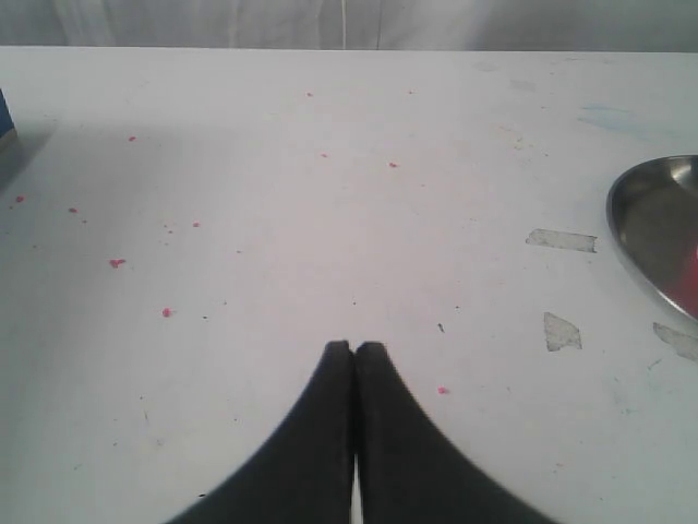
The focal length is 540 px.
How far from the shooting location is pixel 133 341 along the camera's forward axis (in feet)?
1.02

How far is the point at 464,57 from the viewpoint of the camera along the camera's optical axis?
0.71 meters

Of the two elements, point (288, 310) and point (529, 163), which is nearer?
point (288, 310)

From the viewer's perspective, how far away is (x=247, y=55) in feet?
2.24

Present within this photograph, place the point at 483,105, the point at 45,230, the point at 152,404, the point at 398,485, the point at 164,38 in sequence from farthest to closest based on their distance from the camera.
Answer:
1. the point at 164,38
2. the point at 483,105
3. the point at 45,230
4. the point at 152,404
5. the point at 398,485

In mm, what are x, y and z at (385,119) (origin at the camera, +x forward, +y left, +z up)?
(553, -39, 122)

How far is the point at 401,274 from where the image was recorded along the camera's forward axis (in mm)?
365

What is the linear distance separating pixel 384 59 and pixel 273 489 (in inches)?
26.88

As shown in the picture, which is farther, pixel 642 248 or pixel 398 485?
pixel 642 248

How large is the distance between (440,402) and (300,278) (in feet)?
0.40

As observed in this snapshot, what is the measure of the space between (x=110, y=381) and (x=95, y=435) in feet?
0.10

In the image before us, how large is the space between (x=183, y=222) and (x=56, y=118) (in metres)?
0.23

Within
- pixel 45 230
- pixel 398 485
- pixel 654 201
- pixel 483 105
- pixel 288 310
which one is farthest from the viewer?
pixel 483 105

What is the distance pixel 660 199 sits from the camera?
43.9cm

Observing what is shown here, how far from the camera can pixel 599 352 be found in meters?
0.32

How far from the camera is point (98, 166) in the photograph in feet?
1.49

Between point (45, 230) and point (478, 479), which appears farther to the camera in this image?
point (45, 230)

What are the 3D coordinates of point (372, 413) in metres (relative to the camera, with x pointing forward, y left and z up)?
(0.086, -0.004, -0.028)

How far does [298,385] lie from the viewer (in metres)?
0.29

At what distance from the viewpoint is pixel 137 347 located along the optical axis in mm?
307

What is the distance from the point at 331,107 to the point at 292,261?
25.3cm

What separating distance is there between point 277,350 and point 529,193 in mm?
261

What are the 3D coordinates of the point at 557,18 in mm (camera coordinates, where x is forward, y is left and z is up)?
(783, -304, 317)
